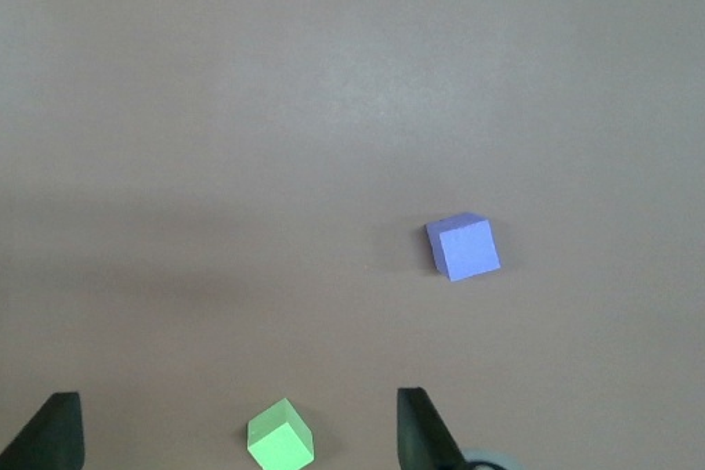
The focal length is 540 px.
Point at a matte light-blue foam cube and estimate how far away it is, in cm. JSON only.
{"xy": [462, 241], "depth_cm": 60.5}
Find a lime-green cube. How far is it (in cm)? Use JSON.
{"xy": [281, 440], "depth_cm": 64.1}
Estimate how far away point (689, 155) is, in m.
0.65
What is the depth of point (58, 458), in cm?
13.3
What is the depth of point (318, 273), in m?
0.67
